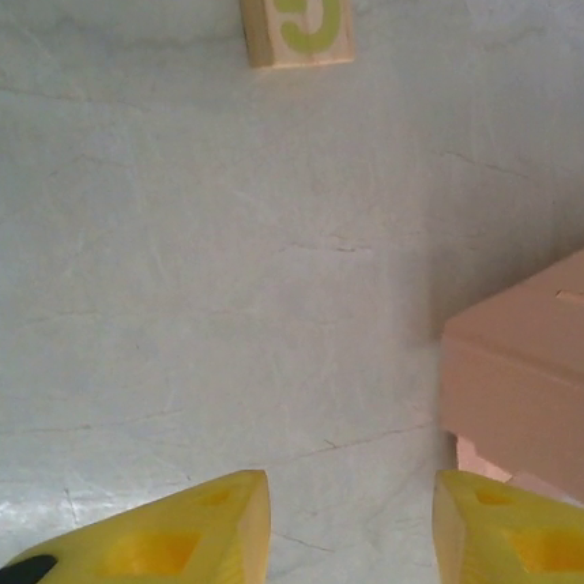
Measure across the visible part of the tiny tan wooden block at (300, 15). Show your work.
Physical size ≈ 3.2 cm
Edges: (243, 19), (350, 12)
Size in pixels = √((350 − 243)² + (19 − 12)²) = 107 px
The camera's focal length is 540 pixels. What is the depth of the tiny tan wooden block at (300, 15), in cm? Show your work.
Depth = focal length × physical size / size in pixels = 540 × 3.2 / 107 = 16.1 cm
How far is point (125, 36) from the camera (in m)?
0.14
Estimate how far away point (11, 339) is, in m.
0.14
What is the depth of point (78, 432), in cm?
15.4
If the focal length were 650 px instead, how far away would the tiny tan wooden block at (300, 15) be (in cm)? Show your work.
Depth = focal length × physical size / size in pixels = 650 × 3.2 / 107 = 19.4 cm
